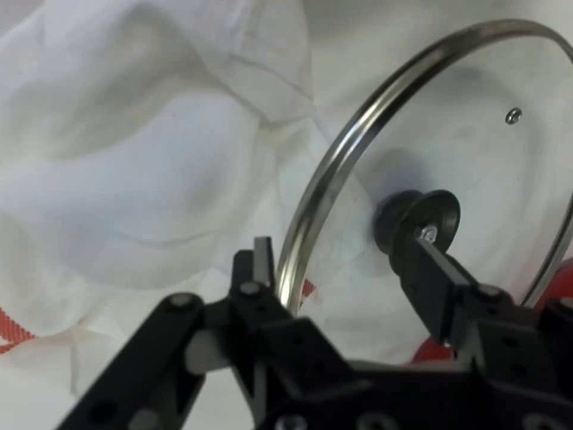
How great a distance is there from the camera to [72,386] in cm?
25.4

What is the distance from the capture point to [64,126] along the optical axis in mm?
182

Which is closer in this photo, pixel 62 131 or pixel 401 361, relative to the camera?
pixel 62 131

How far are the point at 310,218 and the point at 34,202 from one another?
120 millimetres

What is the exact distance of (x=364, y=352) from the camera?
35.3 cm

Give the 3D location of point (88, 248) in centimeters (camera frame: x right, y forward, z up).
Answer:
(-9.4, 20.2, -1.6)

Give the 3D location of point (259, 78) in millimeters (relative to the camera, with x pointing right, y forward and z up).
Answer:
(-13, 210, 66)

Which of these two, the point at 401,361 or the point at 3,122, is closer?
the point at 3,122

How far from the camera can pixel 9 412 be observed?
254 millimetres

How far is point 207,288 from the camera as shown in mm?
251

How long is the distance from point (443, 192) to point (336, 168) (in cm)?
12.7

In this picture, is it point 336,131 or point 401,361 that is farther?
point 401,361

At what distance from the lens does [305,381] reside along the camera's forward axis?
0.278 feet

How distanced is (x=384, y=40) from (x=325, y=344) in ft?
0.653

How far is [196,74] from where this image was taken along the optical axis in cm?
19.7

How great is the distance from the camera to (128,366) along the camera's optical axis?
0.296 ft

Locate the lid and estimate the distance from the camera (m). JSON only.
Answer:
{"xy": [478, 149], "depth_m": 0.306}

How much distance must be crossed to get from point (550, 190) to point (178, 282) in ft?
0.964
